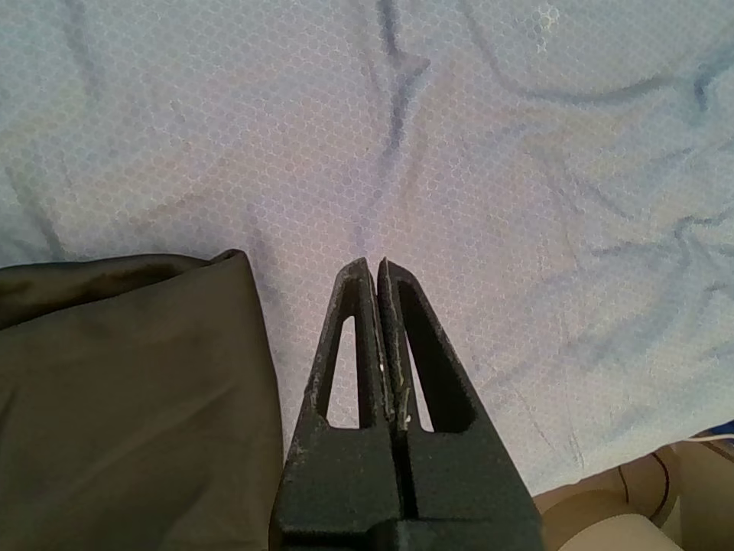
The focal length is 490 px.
Input: Could you estimate how far the surface at x=185, y=66 is from the camera? (Unit: centimetres)
Output: 30.0 cm
Input: Could you work out the distance between the surface at x=95, y=516 and the surface at x=207, y=313? (Unit: centimetres)
Output: 16.7 cm
Input: How distant is the surface at x=173, y=428 from the surface at x=682, y=25? (Unit: centimetres)
Output: 49.0 cm
Input: I'd like to know the distance between the surface at x=185, y=66 and the surface at x=13, y=268. (Unit: centimetres)
Output: 16.3 cm
